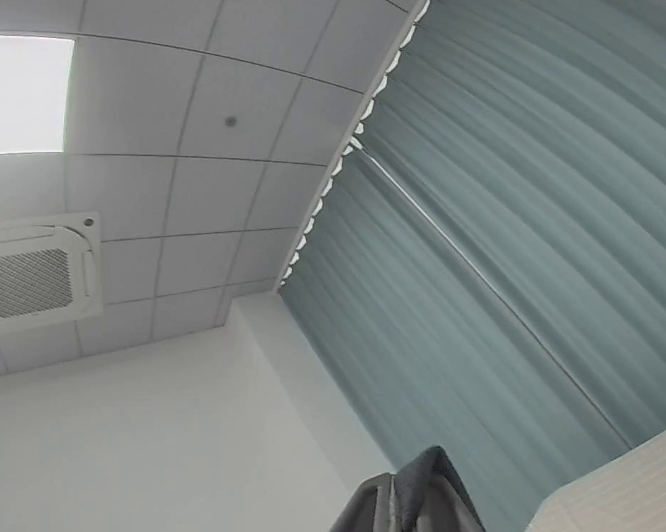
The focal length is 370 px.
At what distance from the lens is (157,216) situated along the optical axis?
2286 millimetres

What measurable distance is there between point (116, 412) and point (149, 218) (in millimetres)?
1531

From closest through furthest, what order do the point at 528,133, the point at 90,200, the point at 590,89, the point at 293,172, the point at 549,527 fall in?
the point at 549,527 < the point at 590,89 < the point at 528,133 < the point at 90,200 < the point at 293,172

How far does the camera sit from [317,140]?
2545 millimetres

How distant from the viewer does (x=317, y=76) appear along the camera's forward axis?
2.16 meters

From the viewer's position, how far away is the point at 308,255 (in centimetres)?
320.0

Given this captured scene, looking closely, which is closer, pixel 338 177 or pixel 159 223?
pixel 159 223

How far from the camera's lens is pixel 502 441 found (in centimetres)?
196.4

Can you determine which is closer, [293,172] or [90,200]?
[90,200]

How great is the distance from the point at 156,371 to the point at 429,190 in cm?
258.1

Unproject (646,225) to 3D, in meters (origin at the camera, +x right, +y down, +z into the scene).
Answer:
(1.379, -0.198, 1.296)

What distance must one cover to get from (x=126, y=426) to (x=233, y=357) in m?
1.09

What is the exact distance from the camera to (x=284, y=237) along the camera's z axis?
3.14m

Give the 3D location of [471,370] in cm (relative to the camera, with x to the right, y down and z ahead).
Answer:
(82.9, 63.6, 209.5)

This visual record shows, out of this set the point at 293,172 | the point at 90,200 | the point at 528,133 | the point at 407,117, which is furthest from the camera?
the point at 293,172

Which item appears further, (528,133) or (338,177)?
(338,177)

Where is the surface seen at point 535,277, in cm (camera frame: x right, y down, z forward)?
(104.2, 5.3, 173.8)

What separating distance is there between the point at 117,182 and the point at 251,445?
2.12 meters

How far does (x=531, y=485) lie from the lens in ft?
5.99

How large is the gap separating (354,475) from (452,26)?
10.148 feet

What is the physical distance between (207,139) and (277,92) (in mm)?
490

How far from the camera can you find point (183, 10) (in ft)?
4.94

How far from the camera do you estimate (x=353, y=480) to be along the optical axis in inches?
95.59
